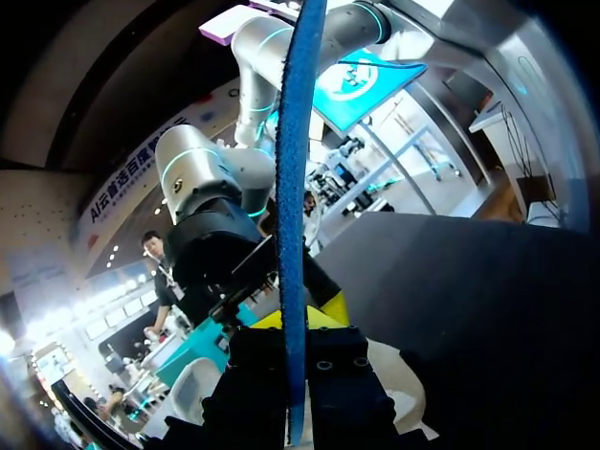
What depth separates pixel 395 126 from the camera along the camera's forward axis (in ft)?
10.551

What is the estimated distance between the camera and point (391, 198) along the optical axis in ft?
11.560

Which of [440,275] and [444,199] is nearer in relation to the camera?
[440,275]

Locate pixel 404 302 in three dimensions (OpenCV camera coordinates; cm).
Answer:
(15.4, 11.3, 25.6)

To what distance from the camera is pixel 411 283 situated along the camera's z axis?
276mm

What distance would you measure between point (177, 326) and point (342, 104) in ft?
19.429

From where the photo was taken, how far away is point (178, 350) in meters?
0.576

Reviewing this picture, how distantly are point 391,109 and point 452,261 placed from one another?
3.706m

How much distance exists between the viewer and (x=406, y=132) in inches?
120.71

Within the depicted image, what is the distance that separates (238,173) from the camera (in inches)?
11.76

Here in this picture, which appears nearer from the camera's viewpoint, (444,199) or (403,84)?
(403,84)

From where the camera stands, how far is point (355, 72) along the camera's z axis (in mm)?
1197

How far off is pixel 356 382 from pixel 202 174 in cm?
23.5

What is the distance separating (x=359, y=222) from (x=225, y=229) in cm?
80.8

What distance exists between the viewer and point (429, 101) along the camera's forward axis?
4.039ft

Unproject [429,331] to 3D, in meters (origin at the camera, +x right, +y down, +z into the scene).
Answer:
(0.148, 0.121, 0.173)

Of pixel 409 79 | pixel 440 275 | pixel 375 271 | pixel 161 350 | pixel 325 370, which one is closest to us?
pixel 325 370

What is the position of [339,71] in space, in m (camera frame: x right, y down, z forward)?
(0.305, -1.194, 1.220)

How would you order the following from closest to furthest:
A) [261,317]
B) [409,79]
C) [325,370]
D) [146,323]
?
[325,370] → [261,317] → [409,79] → [146,323]

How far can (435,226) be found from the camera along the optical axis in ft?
1.130

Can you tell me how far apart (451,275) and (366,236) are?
17.82 inches

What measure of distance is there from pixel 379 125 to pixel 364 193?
1653mm

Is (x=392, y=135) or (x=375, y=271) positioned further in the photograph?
(x=392, y=135)
